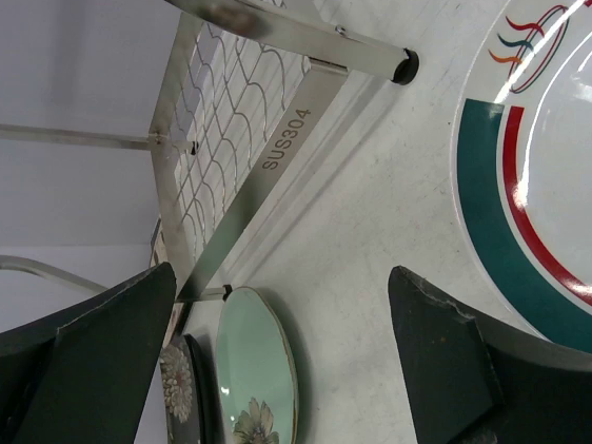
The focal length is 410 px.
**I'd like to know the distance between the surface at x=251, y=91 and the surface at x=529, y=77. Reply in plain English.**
The distance is about 10 inches.

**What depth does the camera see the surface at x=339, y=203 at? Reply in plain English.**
It's roughly 14 inches from the lens.

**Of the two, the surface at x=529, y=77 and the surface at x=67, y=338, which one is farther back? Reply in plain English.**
The surface at x=529, y=77 sits farther back.

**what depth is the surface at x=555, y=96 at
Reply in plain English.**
Approximately 8 inches.

